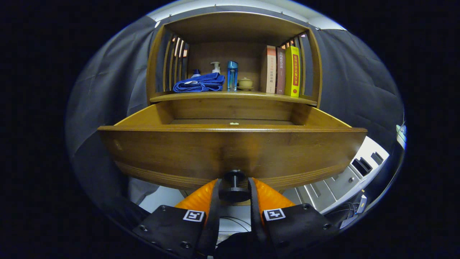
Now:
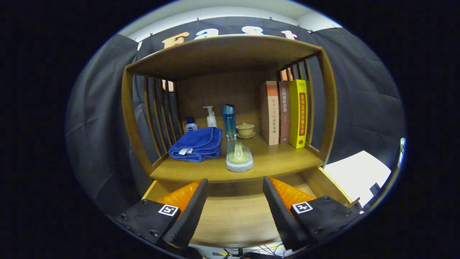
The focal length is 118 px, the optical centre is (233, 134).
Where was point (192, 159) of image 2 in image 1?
[195, 90]
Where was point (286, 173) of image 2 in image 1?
[281, 102]
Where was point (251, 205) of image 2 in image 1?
hidden
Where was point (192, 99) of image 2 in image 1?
[202, 57]
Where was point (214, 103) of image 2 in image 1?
[220, 61]
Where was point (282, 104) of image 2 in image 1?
[279, 63]
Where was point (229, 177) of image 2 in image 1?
[229, 94]
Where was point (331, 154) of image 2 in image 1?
hidden
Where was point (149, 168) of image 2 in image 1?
[153, 94]
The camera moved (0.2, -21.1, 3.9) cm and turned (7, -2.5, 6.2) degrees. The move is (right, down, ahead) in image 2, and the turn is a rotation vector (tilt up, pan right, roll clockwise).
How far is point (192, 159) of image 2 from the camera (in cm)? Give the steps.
Match in image 1: (195, 90)
Lens distortion: too large to triangulate
Estimated depth ≈ 37.5 cm
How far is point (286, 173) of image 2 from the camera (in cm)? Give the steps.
Match in image 1: (281, 102)
Lens distortion: too large to triangulate
Estimated depth ≈ 27.0 cm
